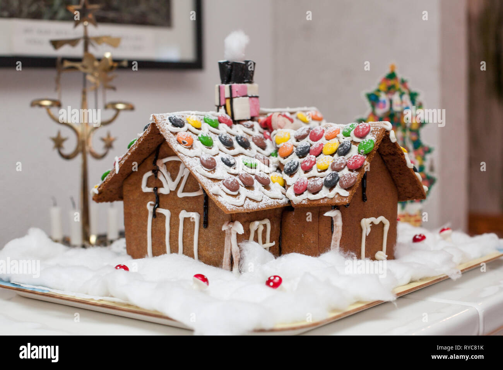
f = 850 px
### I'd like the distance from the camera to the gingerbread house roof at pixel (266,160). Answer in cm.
83.4 cm

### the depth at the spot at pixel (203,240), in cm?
79.1 cm

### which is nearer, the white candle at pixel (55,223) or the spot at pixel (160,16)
the white candle at pixel (55,223)

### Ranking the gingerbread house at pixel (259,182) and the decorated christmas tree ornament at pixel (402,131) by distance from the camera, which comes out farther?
the decorated christmas tree ornament

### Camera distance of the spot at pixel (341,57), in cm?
138.8 cm

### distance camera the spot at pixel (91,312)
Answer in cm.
73.7 cm

